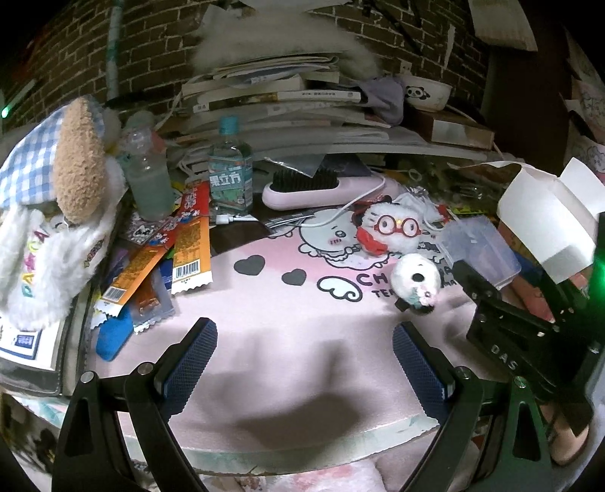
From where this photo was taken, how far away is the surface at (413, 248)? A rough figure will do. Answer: 9in
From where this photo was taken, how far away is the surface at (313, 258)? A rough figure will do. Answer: 9in
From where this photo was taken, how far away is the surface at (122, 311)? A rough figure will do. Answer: 6in
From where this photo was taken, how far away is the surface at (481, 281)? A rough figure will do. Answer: 6in
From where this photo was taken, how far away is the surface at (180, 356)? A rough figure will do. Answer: 3in
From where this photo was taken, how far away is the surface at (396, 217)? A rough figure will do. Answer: 8in
